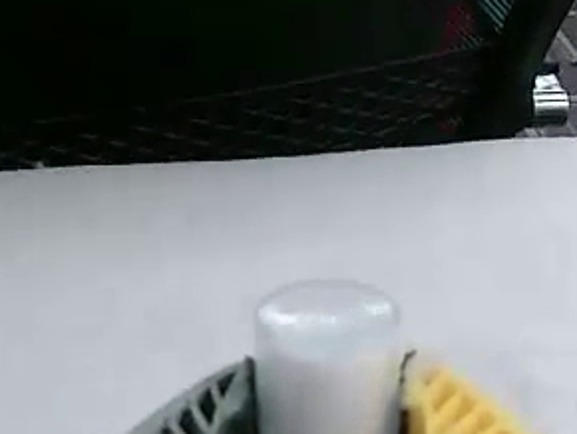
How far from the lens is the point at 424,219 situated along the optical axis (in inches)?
14.63

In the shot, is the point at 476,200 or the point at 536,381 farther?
the point at 476,200

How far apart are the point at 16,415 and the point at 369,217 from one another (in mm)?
159

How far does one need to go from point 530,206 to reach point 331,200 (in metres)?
0.09

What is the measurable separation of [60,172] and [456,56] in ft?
0.97

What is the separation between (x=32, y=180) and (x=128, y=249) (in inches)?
2.11

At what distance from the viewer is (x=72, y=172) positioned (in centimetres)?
36.5

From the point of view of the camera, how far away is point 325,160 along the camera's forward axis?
15.46 inches

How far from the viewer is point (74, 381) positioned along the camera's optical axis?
28.7 centimetres

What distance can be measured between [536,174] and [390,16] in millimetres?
170

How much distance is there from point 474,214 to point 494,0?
21.6 centimetres

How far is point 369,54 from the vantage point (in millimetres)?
551

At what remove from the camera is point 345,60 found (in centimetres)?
54.9

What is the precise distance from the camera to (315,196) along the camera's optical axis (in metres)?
0.38

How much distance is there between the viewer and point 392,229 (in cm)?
36.5

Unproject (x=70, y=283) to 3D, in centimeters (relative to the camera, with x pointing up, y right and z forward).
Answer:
(-2.3, -7.6, 32.2)

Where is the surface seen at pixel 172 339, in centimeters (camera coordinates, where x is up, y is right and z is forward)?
(-4.1, -3.9, 30.5)

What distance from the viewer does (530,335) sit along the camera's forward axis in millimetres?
331

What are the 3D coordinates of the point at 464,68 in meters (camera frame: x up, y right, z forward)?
(0.096, 0.114, 0.579)
